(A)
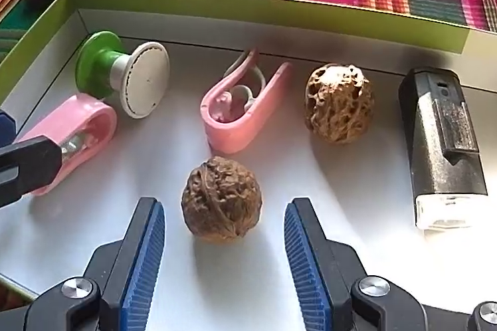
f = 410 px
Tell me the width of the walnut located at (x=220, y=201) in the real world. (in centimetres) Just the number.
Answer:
2.8
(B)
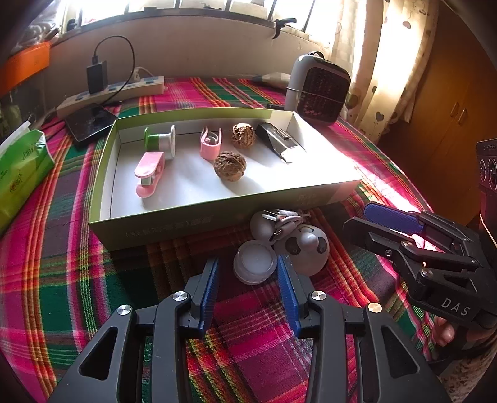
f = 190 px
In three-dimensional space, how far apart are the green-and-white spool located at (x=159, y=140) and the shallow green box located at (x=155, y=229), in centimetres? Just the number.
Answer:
10.0
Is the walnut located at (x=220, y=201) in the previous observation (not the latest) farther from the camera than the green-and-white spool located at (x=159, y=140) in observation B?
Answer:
no
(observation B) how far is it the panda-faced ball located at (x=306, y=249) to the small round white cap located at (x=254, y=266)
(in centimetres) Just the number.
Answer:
4.1
